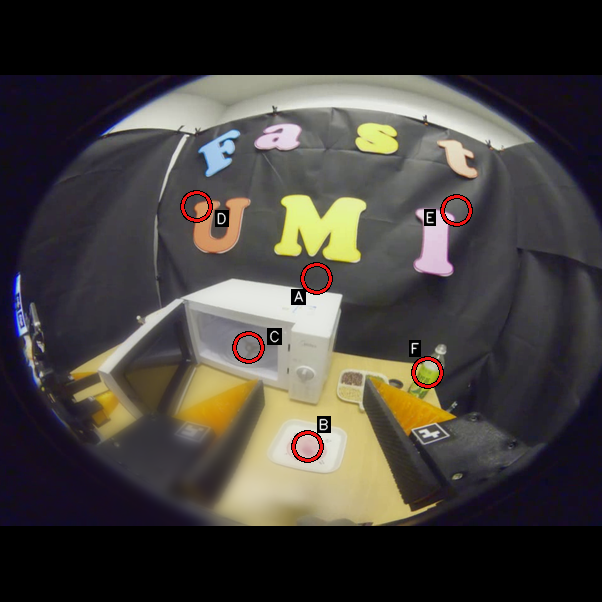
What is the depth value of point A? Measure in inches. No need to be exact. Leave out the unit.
34

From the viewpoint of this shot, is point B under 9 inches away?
no

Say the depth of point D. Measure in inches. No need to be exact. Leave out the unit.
34

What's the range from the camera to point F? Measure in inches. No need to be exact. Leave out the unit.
16

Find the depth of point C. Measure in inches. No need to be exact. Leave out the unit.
25

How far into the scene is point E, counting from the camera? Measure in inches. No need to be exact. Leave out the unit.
22

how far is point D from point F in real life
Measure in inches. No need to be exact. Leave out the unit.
50

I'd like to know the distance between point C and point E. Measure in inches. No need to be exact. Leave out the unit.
40

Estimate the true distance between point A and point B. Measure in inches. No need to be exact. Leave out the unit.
28

